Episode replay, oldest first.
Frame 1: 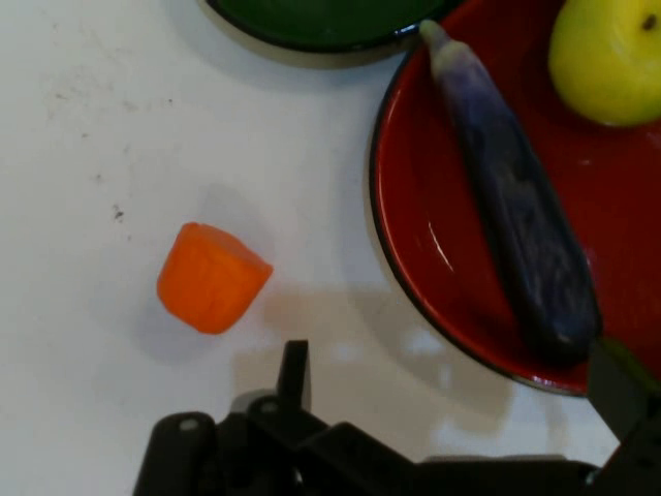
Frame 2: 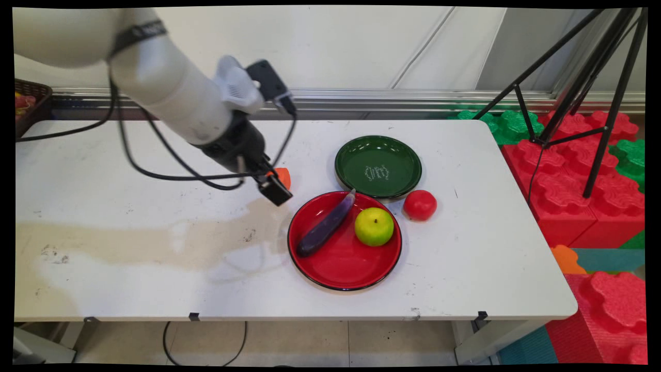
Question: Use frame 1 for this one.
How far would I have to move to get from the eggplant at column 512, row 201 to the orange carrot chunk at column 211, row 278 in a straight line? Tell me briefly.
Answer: Best guess: 171 mm.

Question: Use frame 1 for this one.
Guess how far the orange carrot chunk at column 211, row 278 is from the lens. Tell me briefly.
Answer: 351 mm from the camera.

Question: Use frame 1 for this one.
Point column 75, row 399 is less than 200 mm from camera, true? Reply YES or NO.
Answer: NO.

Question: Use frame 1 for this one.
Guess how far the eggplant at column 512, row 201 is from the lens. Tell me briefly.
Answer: 341 mm or so.

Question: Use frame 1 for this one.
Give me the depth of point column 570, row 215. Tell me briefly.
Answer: That's 375 mm.

